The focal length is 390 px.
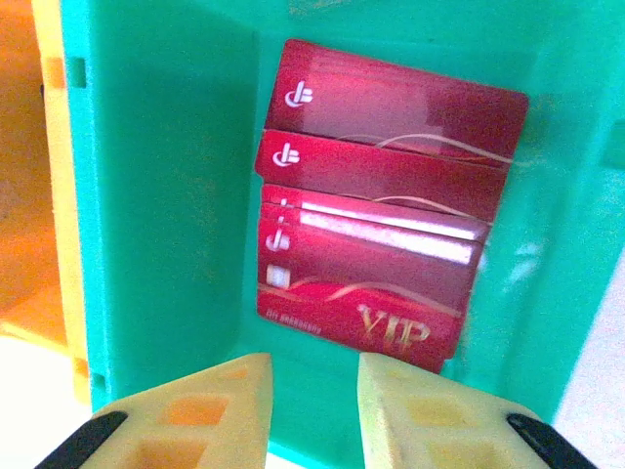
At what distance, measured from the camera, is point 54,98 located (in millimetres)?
95

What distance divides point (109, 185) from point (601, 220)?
0.347 ft

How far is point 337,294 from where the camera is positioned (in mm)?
154

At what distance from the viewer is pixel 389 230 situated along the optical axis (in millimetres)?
138

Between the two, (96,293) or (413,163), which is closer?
(96,293)

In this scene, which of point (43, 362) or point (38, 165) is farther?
point (43, 362)

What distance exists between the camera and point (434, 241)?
13.3cm

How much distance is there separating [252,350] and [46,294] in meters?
0.121

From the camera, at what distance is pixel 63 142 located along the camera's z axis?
0.319 feet

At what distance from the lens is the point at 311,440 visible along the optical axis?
0.148 meters

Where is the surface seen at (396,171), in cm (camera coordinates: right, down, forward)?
(3.0, -2.2, 13.2)

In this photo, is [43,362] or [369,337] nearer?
[369,337]

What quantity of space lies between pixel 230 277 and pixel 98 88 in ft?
0.310

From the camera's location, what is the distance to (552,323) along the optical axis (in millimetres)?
70

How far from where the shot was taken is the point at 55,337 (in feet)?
0.613

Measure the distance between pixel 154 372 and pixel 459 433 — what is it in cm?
11.0

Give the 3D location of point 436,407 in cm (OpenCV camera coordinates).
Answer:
(2.3, 3.2, 7.1)
